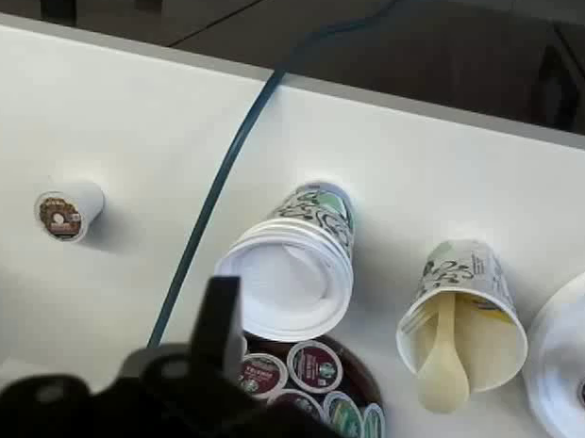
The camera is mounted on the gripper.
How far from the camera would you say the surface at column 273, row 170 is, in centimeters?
57.8

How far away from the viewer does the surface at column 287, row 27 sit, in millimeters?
844

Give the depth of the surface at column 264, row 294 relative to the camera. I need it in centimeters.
49.1

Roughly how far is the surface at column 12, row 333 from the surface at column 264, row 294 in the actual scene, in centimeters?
37.2

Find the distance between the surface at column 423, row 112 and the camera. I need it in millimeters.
535

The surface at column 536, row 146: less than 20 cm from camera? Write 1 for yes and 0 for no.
0

